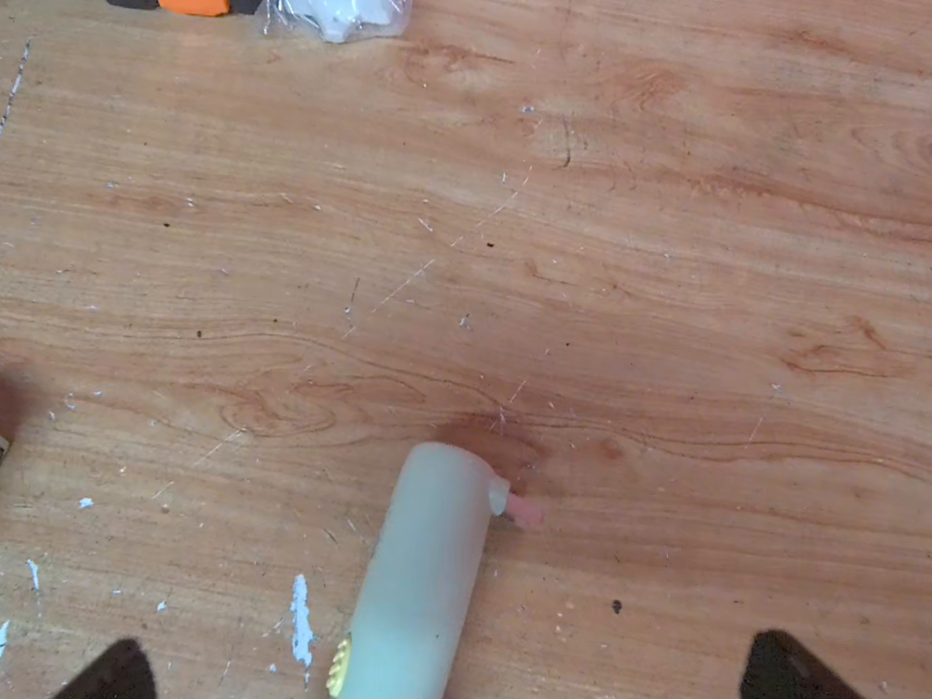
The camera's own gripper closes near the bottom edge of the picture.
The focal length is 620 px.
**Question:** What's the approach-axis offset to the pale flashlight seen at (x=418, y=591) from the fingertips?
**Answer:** 8.2 centimeters

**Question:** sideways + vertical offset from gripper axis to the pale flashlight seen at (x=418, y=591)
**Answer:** left by 1.2 centimeters, down by 7.9 centimeters

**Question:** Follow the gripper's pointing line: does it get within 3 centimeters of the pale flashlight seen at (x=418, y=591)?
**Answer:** no

